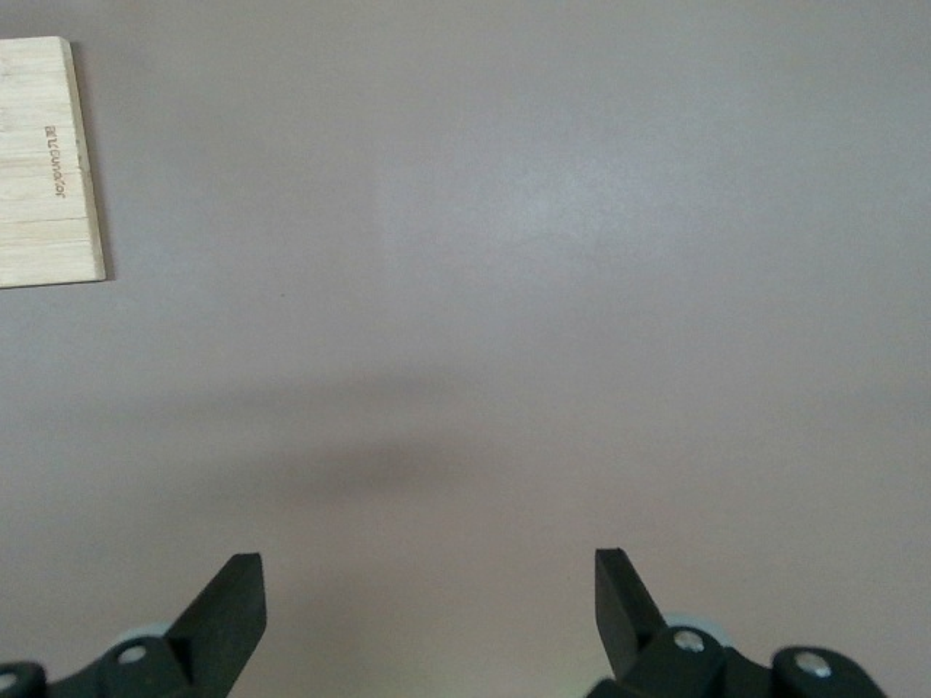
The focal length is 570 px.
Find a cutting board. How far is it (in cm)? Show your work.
Location: (50, 233)
Edge pixels: (52, 38), (52, 282)
Span in the image = 282 - 38 = 244 px
True span ≈ 23.7 cm
Distance = focal length * true span / span in the image = 570 * 23.7 / 244 = 55.4 cm
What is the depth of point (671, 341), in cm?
59.6
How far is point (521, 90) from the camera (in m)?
0.562
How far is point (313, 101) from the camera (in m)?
0.566
